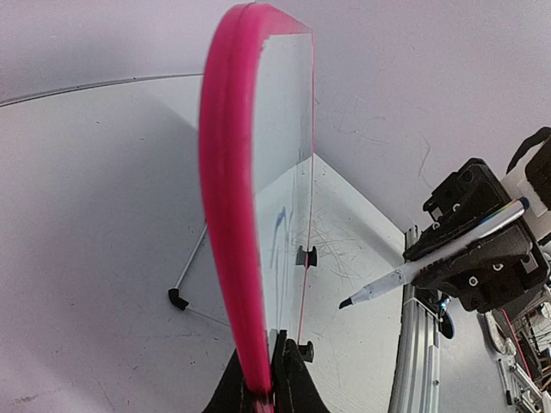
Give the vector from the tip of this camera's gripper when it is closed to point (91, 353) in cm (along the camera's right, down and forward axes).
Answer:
(-15.7, 8.3, 11.0)

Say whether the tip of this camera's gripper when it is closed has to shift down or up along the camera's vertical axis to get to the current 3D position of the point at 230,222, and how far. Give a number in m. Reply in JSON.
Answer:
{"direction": "up", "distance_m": 0.049}

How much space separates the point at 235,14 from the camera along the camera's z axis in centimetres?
3.8

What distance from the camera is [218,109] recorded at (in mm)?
35

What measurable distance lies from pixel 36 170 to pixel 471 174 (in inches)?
17.48

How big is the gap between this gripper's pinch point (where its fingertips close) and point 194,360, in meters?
0.21

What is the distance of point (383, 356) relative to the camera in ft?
1.26

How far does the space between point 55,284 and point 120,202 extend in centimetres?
13.9

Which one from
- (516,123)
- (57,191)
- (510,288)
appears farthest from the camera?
(516,123)

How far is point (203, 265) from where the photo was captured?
1.128 ft

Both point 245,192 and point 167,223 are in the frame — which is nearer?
point 245,192

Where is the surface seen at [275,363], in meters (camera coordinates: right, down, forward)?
(0.002, 0.046, 0.074)

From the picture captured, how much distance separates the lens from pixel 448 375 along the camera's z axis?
1.391 feet

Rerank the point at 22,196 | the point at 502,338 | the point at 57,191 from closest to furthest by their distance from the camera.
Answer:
the point at 22,196 → the point at 57,191 → the point at 502,338

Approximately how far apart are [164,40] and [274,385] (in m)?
0.68

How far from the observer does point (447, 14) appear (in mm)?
522

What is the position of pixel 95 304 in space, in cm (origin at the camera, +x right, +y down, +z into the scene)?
(-16.6, 9.9, 23.6)

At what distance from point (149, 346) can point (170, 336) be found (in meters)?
0.03

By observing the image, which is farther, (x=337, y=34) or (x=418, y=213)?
(x=418, y=213)

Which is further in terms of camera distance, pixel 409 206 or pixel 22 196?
pixel 409 206

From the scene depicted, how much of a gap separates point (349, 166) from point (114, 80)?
0.62 meters

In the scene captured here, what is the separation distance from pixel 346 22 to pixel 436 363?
0.79 meters

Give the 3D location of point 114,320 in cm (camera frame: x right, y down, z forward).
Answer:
(-14.6, 11.4, 23.8)

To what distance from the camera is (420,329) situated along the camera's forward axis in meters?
0.46

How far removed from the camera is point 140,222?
334 mm

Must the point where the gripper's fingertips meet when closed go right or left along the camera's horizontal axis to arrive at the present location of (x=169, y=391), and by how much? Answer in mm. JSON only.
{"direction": "left", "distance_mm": 91}

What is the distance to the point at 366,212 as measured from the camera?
701 millimetres
